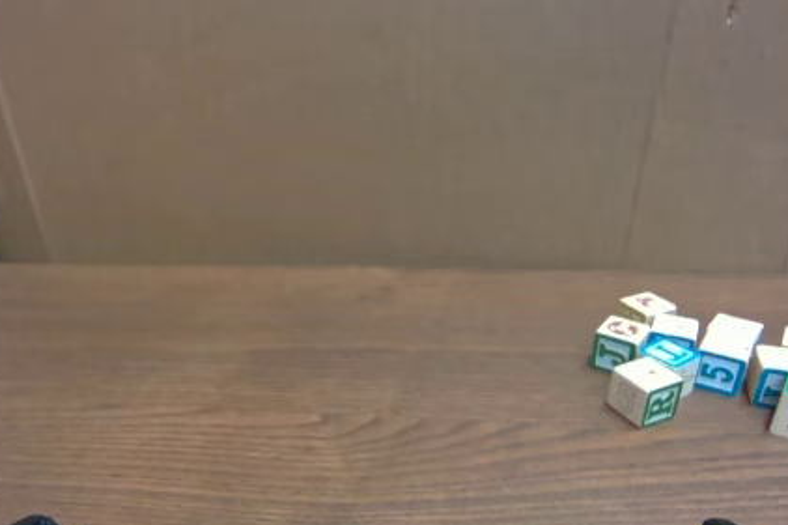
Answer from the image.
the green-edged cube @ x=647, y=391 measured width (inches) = 1.8
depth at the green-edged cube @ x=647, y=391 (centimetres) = 37.1
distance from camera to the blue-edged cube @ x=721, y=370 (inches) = 15.9
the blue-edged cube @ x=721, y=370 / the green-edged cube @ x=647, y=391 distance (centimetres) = 7.6
